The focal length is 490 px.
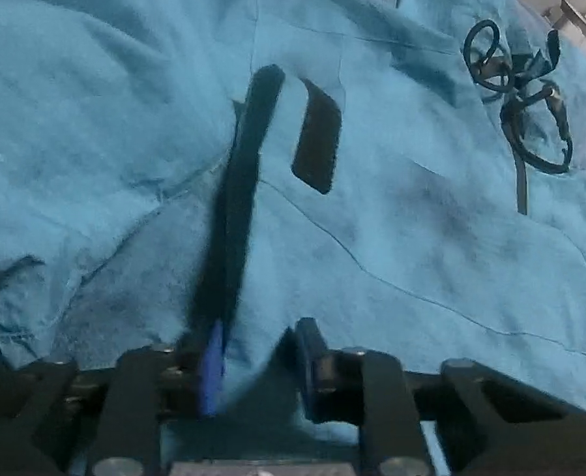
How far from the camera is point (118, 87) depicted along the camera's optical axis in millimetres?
161

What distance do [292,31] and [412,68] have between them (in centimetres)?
10.9

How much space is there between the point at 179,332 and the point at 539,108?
443 mm

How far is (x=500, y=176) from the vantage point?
0.383m

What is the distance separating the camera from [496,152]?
40.0cm

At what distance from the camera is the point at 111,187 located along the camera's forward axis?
6.82 inches

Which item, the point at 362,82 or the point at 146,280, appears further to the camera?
the point at 362,82

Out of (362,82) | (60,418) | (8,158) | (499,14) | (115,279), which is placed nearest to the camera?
(60,418)

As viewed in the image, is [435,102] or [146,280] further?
[435,102]

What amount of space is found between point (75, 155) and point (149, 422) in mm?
111

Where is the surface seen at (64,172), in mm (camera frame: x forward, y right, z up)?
(151, -77, 22)

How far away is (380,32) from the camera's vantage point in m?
0.361

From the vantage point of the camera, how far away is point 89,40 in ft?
0.481

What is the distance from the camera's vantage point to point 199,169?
21.1 cm

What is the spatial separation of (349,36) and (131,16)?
223mm

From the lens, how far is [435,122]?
1.186 ft

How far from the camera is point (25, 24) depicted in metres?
0.124

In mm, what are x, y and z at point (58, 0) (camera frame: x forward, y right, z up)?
(173, -100, 102)

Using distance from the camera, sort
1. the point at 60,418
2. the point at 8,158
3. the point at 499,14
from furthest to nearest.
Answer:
the point at 499,14 → the point at 8,158 → the point at 60,418

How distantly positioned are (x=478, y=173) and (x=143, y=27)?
283mm

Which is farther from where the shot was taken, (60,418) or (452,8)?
(452,8)

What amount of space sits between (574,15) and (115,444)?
2096 mm

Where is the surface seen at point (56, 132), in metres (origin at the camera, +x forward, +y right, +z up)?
(0.144, -0.078, 0.035)
